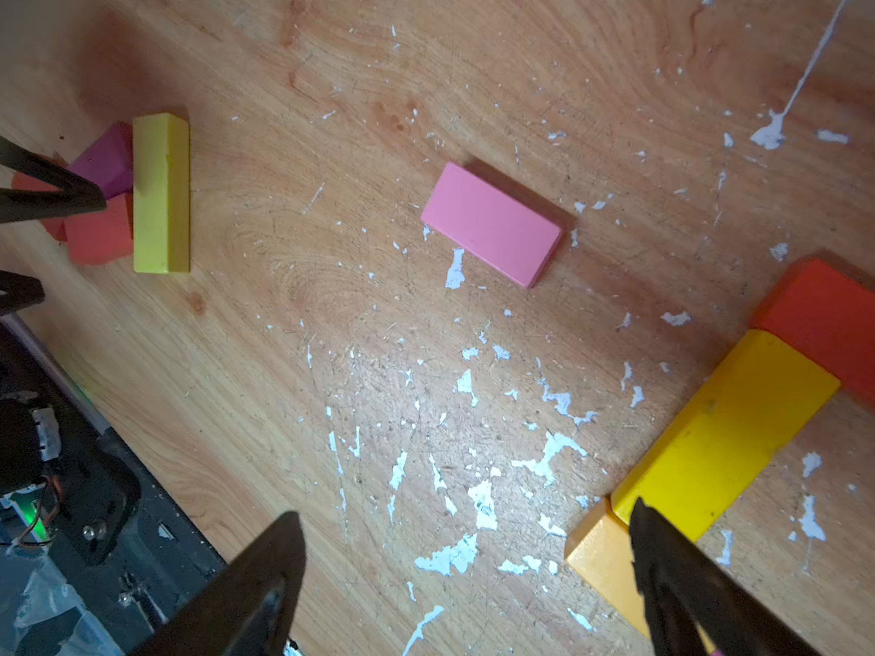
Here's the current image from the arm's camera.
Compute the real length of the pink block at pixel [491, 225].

About 0.060 m

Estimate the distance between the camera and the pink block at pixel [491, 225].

About 0.165 m

